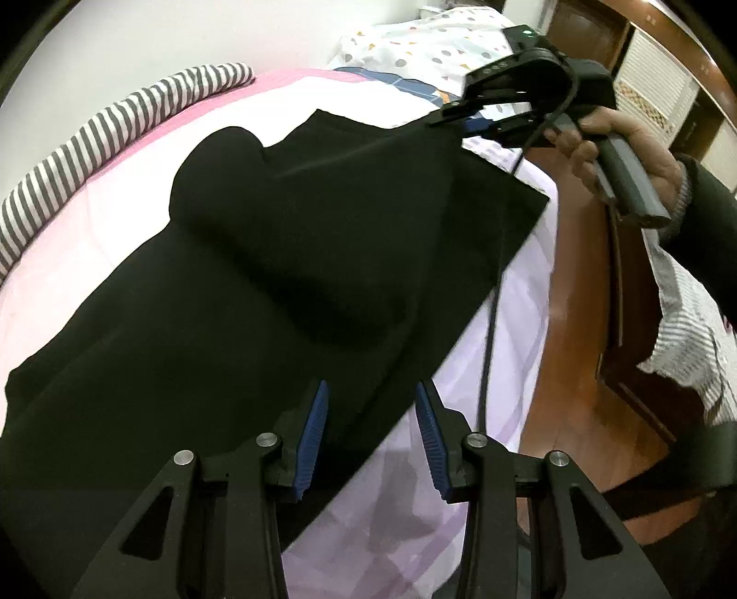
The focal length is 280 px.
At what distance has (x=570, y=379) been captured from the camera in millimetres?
808

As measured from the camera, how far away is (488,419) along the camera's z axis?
0.493ft

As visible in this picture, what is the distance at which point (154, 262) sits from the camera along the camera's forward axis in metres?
0.146

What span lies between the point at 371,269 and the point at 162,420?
148 millimetres

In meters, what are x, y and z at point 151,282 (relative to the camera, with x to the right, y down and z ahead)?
(-0.137, -0.019, 0.139)

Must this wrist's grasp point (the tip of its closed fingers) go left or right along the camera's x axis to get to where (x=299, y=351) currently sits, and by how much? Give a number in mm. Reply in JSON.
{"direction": "left", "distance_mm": 37}

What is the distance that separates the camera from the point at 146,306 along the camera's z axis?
13.1 cm

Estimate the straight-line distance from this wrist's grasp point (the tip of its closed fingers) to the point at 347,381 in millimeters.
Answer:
17

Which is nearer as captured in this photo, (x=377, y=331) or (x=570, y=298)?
(x=377, y=331)

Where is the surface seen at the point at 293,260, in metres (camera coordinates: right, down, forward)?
(-0.042, -0.029, 0.153)

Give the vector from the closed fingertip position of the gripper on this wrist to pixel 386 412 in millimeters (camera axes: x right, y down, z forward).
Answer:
(9, 18, 11)

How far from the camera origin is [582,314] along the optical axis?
3.117 feet

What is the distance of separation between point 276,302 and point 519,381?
0.161 m

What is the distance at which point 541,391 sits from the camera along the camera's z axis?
77.5 centimetres

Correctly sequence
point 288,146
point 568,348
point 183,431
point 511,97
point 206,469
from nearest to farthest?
point 206,469
point 183,431
point 511,97
point 288,146
point 568,348

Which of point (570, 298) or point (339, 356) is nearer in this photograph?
point (339, 356)

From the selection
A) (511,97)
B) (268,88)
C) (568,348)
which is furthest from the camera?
(568,348)

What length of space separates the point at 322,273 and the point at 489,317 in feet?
0.372

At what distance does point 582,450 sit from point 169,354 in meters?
1.125

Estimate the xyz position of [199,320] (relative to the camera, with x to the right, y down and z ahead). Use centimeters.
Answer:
(-9.4, 0.5, 13.8)

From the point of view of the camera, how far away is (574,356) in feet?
2.798

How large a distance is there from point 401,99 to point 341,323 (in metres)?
0.455

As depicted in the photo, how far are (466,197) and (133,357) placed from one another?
0.283m

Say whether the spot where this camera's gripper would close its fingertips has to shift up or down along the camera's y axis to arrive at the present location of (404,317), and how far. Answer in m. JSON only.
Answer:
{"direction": "up", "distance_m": 0.032}

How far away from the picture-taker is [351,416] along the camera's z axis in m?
0.134

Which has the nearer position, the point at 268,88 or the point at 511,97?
the point at 511,97

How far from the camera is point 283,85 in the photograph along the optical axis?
1.140ft
